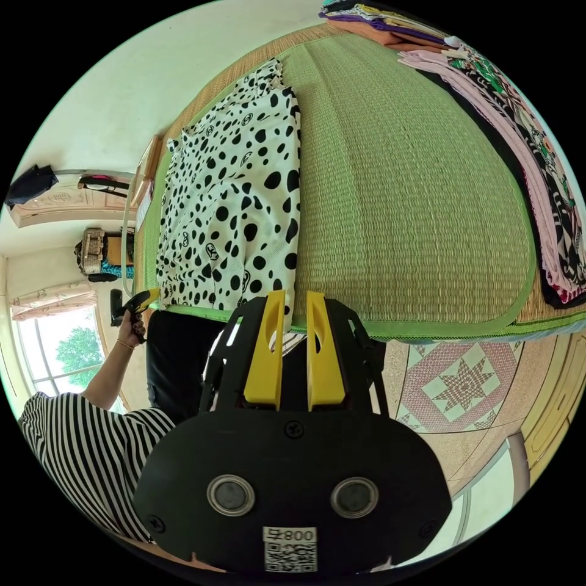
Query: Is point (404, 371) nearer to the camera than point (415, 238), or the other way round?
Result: point (415, 238)
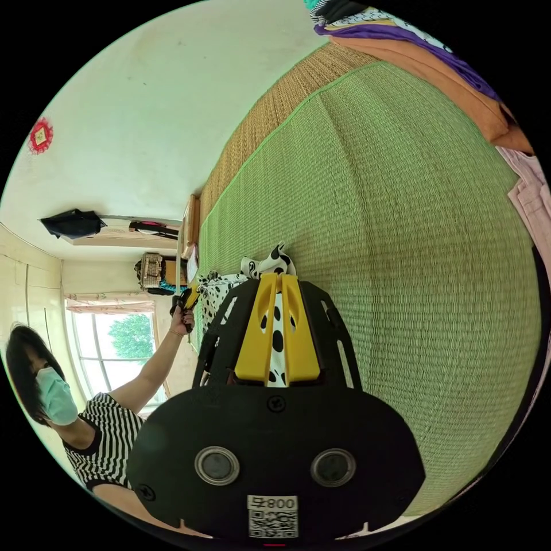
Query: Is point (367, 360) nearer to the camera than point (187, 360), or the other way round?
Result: point (367, 360)
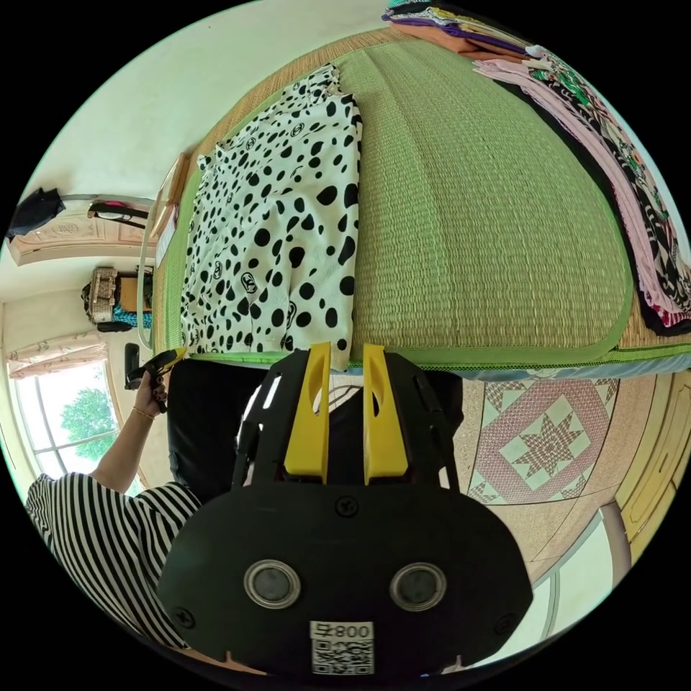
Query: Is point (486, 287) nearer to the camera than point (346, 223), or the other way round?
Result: point (486, 287)
